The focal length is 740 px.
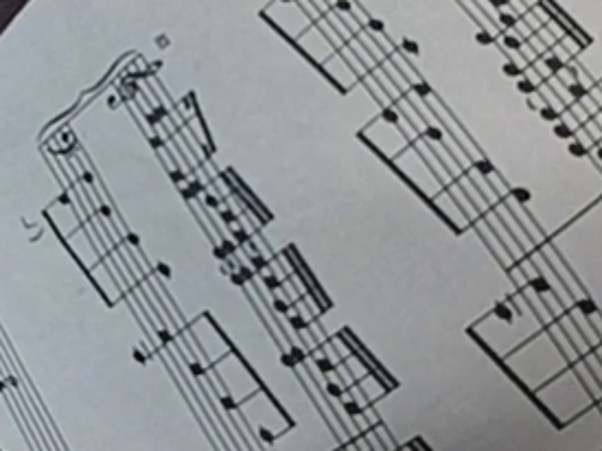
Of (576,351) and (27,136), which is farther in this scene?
(27,136)

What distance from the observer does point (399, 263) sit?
0.09 m

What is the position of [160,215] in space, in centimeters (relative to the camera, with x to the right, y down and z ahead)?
(-2.0, -0.1, 10.4)

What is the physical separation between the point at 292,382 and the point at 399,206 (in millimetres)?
26

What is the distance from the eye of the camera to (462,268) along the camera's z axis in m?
0.09

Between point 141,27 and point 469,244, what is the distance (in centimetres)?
5.9

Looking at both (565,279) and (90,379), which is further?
(90,379)

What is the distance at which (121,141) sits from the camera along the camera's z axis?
0.11 meters

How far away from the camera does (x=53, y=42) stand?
11.7 centimetres

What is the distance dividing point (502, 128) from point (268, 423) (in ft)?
0.16

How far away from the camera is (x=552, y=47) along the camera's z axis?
0.282 feet

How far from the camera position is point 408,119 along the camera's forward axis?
9.2cm

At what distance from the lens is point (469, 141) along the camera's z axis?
89mm

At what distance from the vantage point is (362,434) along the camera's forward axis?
0.09 m

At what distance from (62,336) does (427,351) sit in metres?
0.06

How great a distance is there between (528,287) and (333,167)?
0.095ft

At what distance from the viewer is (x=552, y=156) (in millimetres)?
85

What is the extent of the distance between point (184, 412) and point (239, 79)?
0.154 feet

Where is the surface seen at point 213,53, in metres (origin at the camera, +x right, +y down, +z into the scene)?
(-0.012, -0.025, 0.104)

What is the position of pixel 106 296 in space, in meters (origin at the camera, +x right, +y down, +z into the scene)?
(-0.029, 0.010, 0.106)

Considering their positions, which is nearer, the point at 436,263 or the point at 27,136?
the point at 436,263
